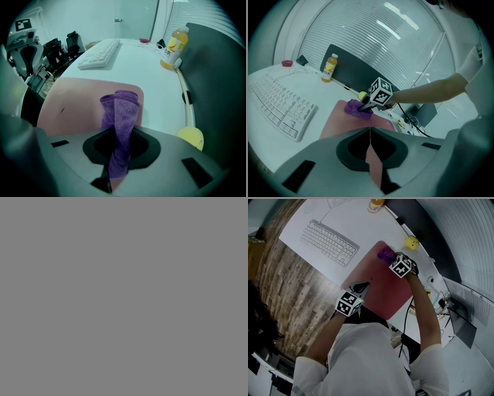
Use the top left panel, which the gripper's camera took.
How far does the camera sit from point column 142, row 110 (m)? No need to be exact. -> 0.14 metres
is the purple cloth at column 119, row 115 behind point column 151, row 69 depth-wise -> nope
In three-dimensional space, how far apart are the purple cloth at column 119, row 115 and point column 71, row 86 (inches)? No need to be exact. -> 8 inches
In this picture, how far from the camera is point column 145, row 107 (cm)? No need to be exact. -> 14 centimetres
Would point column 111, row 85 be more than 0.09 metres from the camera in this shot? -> yep
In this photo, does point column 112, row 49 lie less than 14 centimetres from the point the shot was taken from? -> nope
